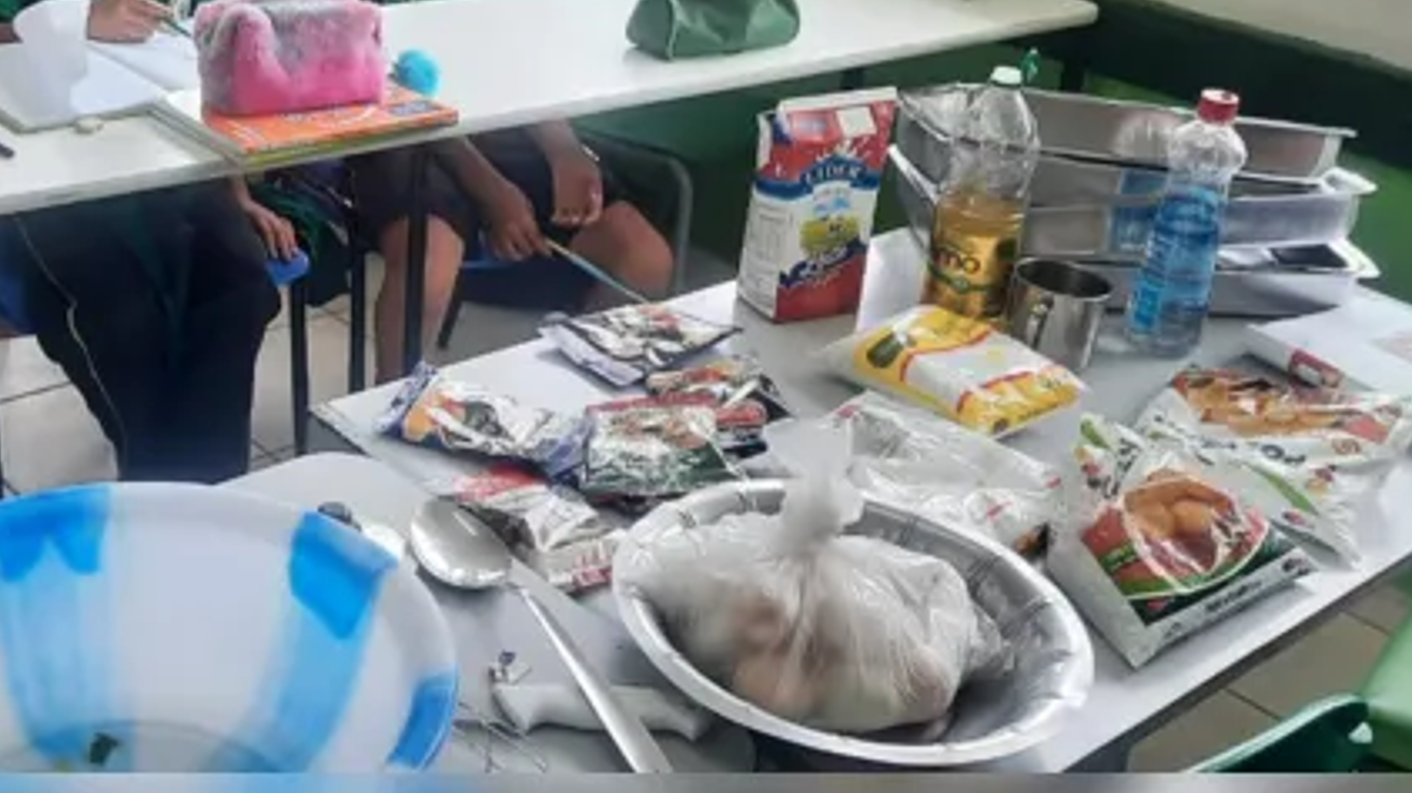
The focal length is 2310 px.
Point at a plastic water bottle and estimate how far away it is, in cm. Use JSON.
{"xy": [1189, 232], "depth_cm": 197.9}
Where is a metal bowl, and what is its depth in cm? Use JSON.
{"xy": [978, 704], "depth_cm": 139.2}
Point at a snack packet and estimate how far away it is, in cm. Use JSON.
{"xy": [1159, 543], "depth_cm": 153.5}
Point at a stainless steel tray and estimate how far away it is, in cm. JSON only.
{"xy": [1139, 209], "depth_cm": 202.5}
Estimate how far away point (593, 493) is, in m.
1.637
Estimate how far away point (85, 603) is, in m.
1.182
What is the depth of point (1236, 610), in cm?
155.7
